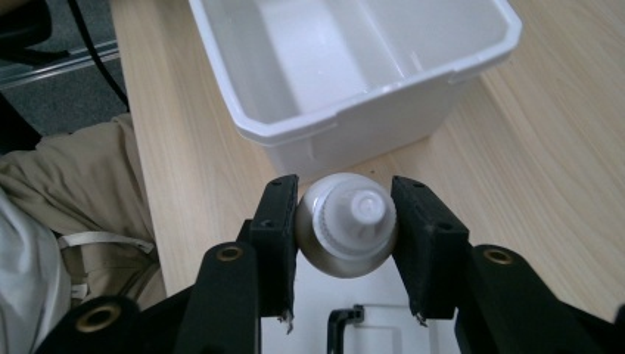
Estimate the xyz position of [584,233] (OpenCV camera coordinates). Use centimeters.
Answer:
(23.8, 4.9, 27.6)

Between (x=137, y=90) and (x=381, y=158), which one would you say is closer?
(x=381, y=158)

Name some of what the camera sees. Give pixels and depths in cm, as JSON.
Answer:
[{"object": "bottle", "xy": [347, 235], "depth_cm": 8.2}]

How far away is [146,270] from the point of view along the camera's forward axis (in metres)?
0.400

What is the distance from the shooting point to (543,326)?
0.164ft

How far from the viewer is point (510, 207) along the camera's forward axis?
11.23 inches

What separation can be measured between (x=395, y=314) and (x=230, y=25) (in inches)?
12.86

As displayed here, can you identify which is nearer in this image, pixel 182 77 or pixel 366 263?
pixel 366 263

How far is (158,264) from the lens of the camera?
0.415 m

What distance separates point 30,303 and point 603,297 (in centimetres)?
51.3

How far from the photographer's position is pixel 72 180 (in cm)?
37.3

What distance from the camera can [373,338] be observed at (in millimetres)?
226

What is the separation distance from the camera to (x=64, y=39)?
1.174 m

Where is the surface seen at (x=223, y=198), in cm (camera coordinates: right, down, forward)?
(-8.1, 1.9, 29.5)

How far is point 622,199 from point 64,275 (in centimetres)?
55.5

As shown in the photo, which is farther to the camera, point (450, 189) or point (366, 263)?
point (450, 189)

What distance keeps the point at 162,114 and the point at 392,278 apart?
0.269 metres

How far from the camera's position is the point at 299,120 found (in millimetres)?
166
